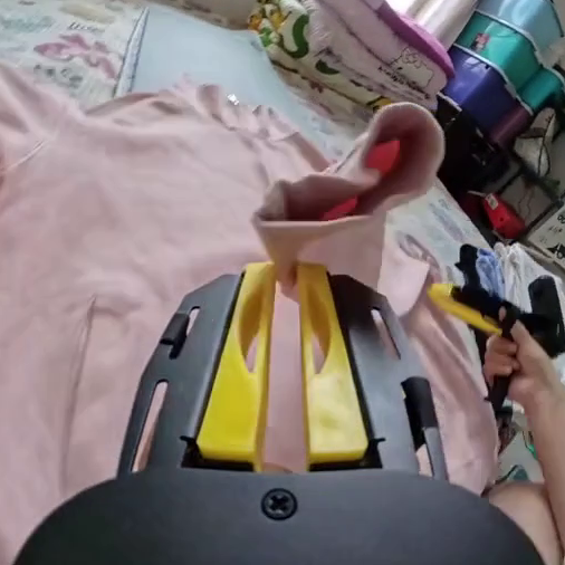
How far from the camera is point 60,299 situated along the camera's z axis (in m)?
0.231

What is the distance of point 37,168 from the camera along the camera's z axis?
0.240 meters

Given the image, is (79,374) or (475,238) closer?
(79,374)

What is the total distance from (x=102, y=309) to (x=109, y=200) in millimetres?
131

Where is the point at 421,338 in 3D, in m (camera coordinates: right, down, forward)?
(0.231, 0.096, 0.491)

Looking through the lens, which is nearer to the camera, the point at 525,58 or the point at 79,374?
the point at 79,374

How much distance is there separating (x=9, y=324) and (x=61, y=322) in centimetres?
4.5

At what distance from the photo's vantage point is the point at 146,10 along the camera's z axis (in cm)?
90.3

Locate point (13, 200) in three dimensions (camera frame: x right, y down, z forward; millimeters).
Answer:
(-243, -69, 215)

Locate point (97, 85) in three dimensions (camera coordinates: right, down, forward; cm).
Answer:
(-36.8, -37.9, 47.7)

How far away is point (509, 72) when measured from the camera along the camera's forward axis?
1468 mm

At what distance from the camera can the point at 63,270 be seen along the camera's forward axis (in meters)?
0.243

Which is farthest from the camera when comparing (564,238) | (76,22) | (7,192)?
(564,238)

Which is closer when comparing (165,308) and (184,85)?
(165,308)

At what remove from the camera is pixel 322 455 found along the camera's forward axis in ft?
0.211

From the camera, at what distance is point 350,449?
6.4cm

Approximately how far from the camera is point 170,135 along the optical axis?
428 mm

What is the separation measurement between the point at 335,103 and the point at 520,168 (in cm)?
189.9

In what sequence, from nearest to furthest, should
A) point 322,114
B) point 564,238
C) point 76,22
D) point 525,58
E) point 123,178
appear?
point 123,178, point 76,22, point 322,114, point 525,58, point 564,238

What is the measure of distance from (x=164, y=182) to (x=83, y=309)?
0.671 ft

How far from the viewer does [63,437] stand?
7.19 inches

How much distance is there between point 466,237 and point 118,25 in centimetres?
148.6

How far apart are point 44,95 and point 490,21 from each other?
8.518ft
